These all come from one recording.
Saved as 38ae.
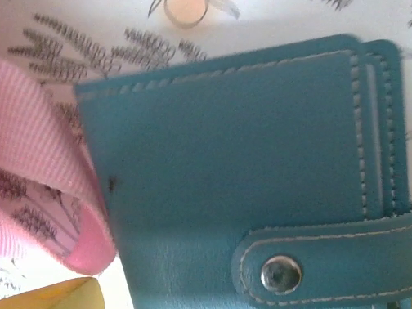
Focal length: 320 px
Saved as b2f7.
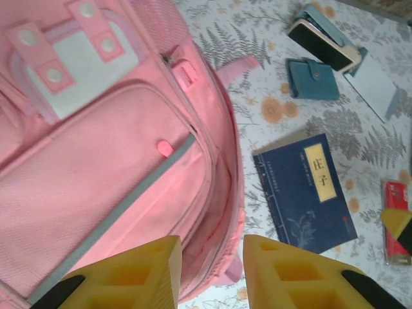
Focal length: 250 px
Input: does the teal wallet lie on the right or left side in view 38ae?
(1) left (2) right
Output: 2
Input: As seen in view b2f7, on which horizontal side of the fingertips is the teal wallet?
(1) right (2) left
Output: 1
